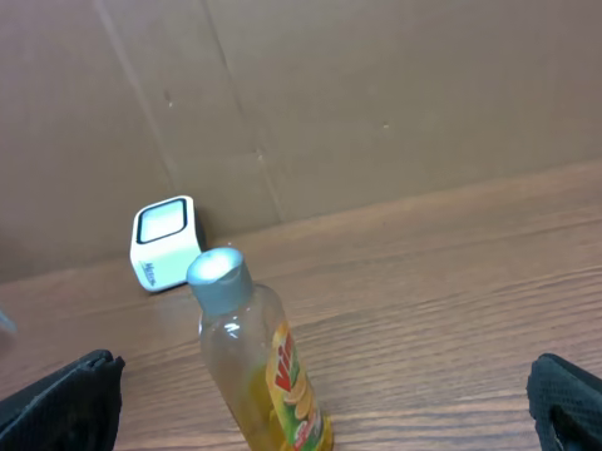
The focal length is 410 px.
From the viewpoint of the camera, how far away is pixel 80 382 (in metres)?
0.084

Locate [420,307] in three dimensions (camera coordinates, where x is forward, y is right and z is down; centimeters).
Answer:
(38.1, 11.5, 7.9)

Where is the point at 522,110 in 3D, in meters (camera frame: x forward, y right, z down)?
(0.532, 0.304, -0.158)

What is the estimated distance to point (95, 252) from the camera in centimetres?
75.3

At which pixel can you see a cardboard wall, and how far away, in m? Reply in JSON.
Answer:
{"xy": [439, 102], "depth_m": 0.545}

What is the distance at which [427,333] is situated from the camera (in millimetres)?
348

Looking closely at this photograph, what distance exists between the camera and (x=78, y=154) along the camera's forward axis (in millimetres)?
665

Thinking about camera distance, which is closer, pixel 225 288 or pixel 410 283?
pixel 225 288

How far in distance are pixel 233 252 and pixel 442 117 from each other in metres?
0.436

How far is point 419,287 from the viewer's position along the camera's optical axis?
1.342 feet

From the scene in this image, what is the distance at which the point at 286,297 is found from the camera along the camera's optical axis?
0.467 m

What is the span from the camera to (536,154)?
55.7cm

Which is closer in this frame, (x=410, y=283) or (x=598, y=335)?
(x=598, y=335)

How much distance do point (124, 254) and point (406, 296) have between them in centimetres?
53.6

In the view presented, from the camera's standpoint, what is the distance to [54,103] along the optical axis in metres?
0.631

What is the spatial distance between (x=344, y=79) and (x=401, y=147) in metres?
0.126

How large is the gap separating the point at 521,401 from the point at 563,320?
0.091 m

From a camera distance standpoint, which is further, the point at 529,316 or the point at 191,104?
the point at 191,104
